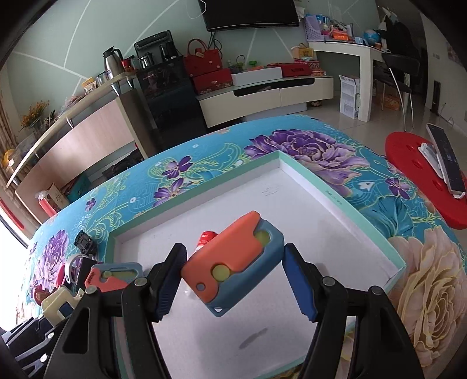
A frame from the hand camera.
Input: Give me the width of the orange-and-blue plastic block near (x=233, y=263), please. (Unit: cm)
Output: 4.1 cm
